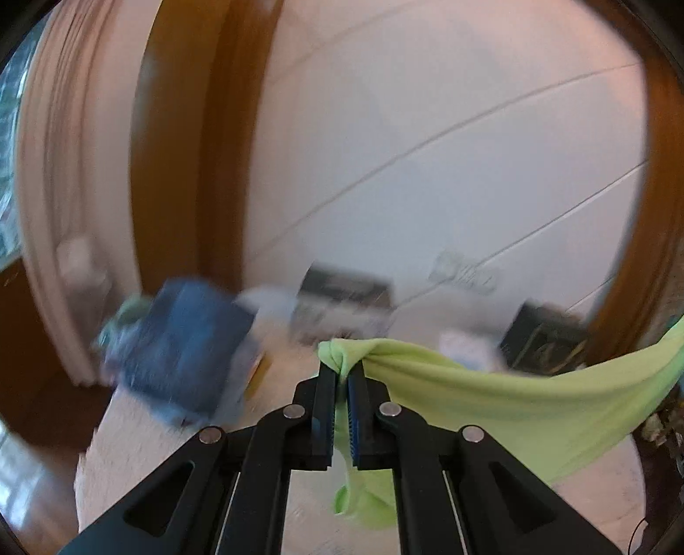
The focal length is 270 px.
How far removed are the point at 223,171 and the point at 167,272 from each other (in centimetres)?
35.6

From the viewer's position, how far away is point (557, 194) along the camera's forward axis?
652 millimetres

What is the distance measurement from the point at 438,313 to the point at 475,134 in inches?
24.17

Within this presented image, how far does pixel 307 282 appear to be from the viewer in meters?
0.59

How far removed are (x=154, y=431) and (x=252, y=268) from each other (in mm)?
670

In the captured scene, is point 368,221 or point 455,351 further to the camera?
point 368,221

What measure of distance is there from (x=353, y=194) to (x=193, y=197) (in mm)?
478

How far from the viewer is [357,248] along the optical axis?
847 millimetres

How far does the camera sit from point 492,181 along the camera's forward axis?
2.246 feet

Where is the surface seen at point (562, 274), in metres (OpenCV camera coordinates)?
(0.840, -0.021, 0.774)

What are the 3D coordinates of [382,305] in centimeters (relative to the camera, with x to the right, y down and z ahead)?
(8.6, 5.9, 56.2)

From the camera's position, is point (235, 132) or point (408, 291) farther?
point (408, 291)

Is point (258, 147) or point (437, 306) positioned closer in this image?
point (258, 147)

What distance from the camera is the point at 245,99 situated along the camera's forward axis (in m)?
0.62

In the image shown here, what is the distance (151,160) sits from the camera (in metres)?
0.53

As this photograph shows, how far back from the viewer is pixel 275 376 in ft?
1.64

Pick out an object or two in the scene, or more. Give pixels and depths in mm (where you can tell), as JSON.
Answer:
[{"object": "paper", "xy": [467, 347], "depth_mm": 684}, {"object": "light green garment", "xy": [493, 399]}, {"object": "printed box", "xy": [341, 303], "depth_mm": 550}, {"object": "white lace-covered table", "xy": [136, 451]}]

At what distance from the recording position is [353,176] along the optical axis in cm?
74.4
